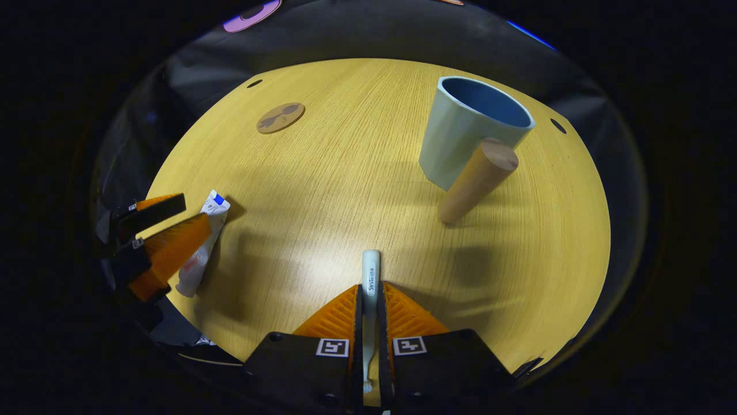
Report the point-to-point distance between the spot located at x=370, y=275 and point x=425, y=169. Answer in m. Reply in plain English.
The spot located at x=370, y=275 and point x=425, y=169 are 0.123 m apart.
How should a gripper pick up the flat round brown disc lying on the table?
Close the fingers gently on opposite sides of its rim, keeping the fingertips low against the table.
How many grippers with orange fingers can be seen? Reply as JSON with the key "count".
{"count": 2}
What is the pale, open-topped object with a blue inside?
A cup
